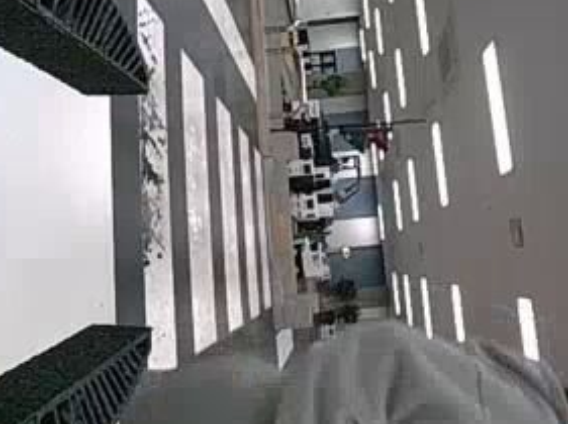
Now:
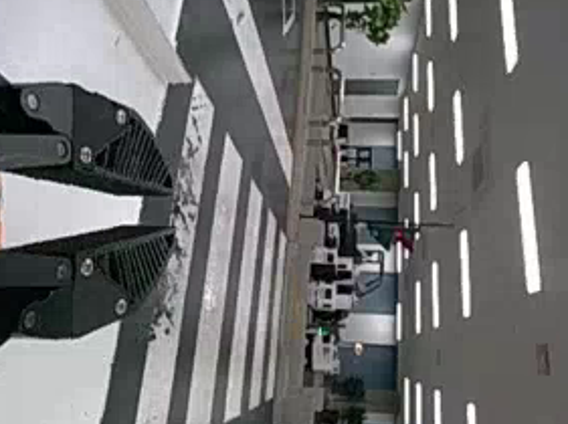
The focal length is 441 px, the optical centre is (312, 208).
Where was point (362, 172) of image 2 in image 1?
[328, 78]
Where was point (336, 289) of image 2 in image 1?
[317, 199]
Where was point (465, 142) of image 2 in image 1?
[430, 30]
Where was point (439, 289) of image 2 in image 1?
[416, 184]
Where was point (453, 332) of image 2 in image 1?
[433, 222]
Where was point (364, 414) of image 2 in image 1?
[359, 311]
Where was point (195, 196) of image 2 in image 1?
[161, 120]
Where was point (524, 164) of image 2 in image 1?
[490, 45]
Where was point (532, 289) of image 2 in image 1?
[504, 170]
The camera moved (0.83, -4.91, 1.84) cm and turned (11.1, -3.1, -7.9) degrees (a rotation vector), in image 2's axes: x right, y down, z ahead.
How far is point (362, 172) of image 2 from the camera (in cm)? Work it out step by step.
Same point in image 1: (328, 78)
Lens distortion: small
With the camera's turn undone = (328, 78) rotated by (-11.1, 3.1, 7.9) degrees = (362, 171)
Parallax in y = 171 - 172 = -1 px, too small to triangulate
Depth by eye ~ 1509.5 cm
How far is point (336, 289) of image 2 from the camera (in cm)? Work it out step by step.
Same point in image 1: (317, 199)
Lens distortion: small
With the camera's turn undone = (317, 199) rotated by (-11.1, 3.1, 7.9) degrees = (336, 287)
Parallax in y = 287 - 289 = -2 px, too small to triangulate
Depth by eye ~ 977.9 cm
